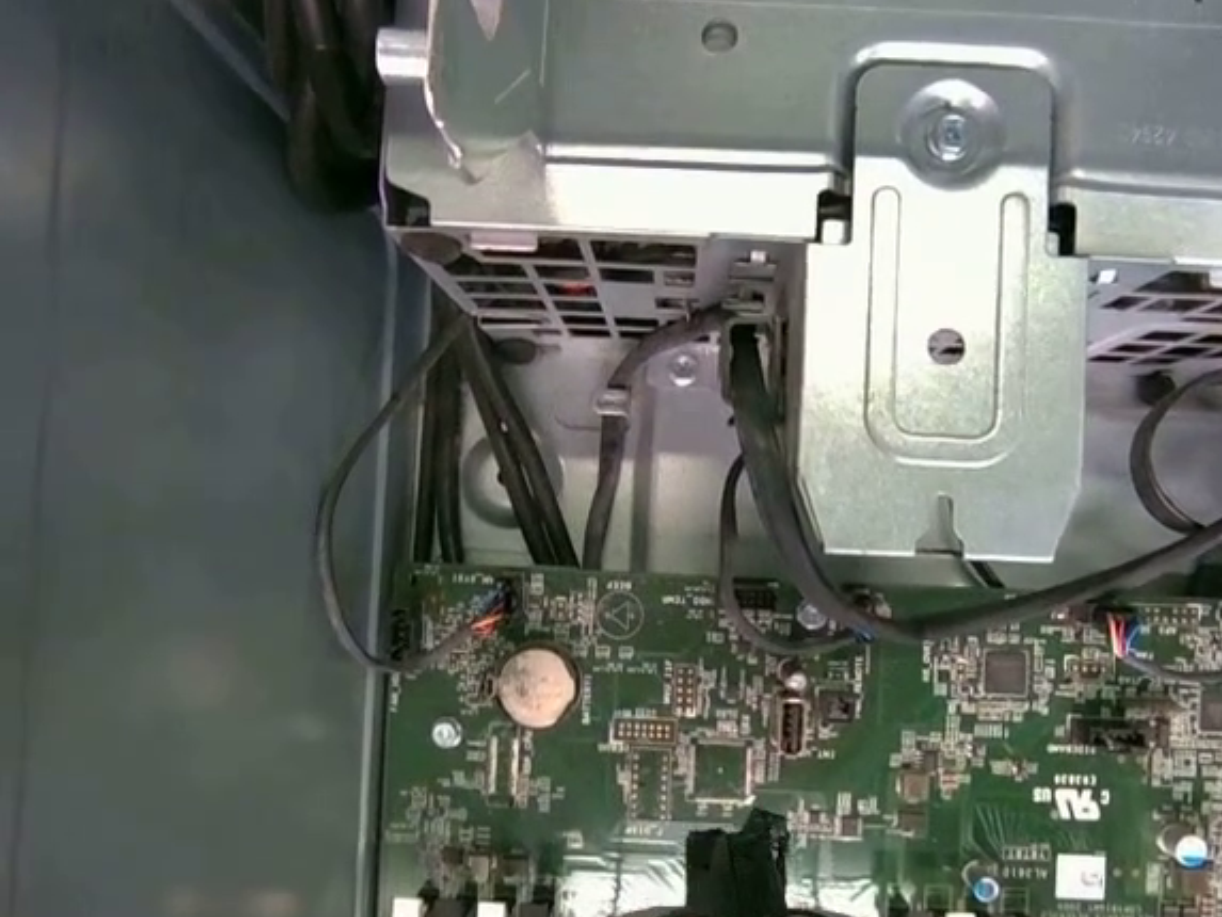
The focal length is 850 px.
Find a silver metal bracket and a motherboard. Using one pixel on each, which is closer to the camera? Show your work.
Silver metal bracket: at (941, 320), depth ≈ 14.2 cm
Motherboard: at (1003, 773), depth ≈ 22.3 cm
Depths: 14.2 < 22.3
Answer: silver metal bracket
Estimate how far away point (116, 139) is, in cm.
11.3
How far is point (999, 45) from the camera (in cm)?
14.3
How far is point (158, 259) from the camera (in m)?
0.124
